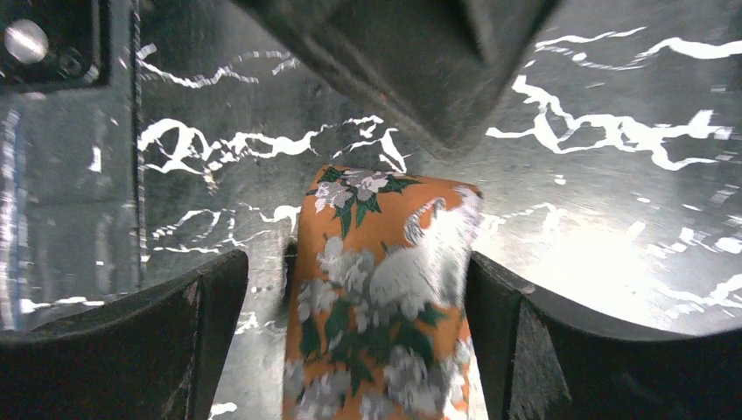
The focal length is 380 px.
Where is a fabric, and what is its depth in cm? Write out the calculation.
Position in the image: (380, 350)
Edge pixels: (291, 291), (462, 304)
Apparent span = √((462 − 291)² + (304 − 291)²) = 171 px
Real span ≈ 5.8 cm
Depth = focal length × real span / apparent span = 380 × 5.8 / 171 = 12.9 cm
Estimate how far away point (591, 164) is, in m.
0.179
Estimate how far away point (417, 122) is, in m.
0.087
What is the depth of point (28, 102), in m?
0.198
